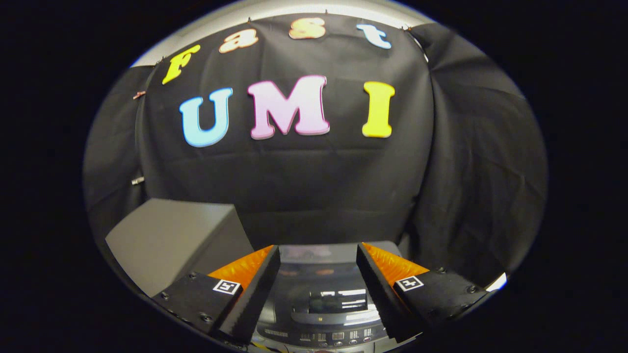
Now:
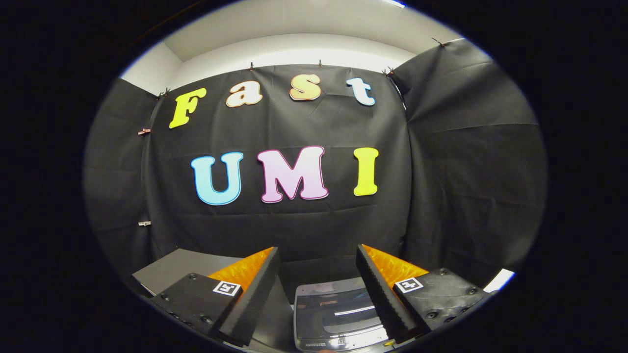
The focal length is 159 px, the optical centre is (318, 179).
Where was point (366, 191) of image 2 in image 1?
[378, 133]
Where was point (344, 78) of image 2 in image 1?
[353, 24]
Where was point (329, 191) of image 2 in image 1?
[331, 125]
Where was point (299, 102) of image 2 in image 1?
[299, 40]
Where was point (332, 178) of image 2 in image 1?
[335, 112]
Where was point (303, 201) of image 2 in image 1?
[299, 137]
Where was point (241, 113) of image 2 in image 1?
[233, 56]
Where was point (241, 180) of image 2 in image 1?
[229, 115]
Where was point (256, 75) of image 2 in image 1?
[253, 25]
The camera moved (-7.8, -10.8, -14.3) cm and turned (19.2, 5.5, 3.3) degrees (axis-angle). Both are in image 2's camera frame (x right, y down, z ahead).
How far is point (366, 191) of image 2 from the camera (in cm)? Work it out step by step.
In image 1: (378, 133)
Lens distortion: too large to triangulate
Depth by eye ~ 91.3 cm
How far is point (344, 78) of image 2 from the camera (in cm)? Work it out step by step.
In image 1: (353, 24)
Lens distortion: too large to triangulate
Depth by eye ~ 91.7 cm
